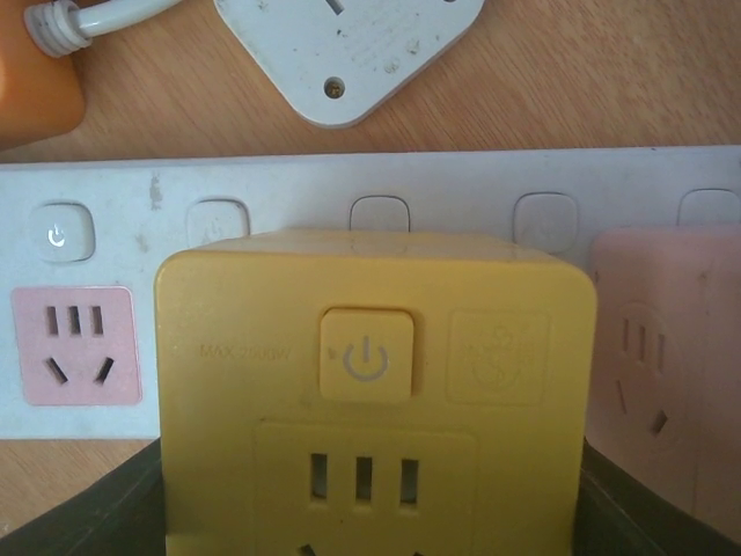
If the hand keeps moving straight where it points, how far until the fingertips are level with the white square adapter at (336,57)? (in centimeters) 6.6 centimeters.
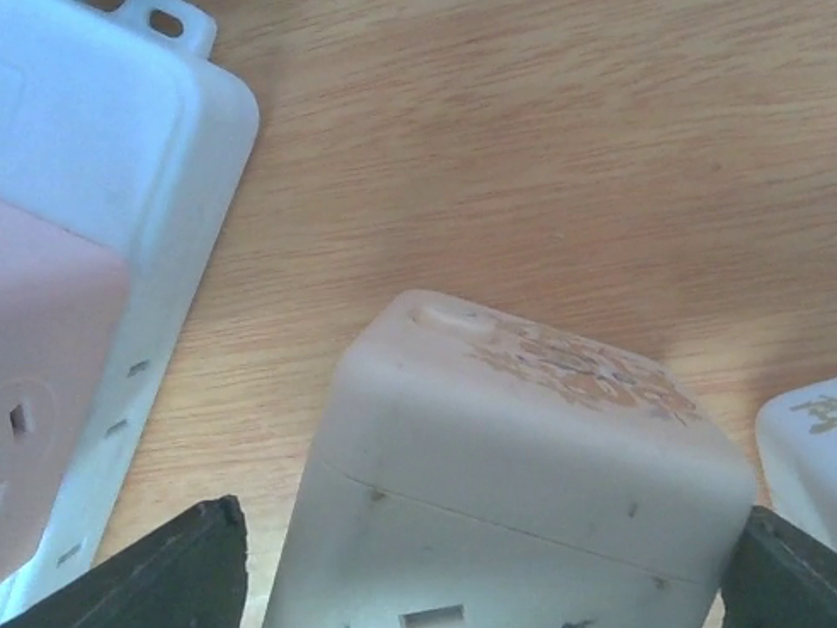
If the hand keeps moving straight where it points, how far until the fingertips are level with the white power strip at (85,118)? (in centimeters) 3.3 centimeters.
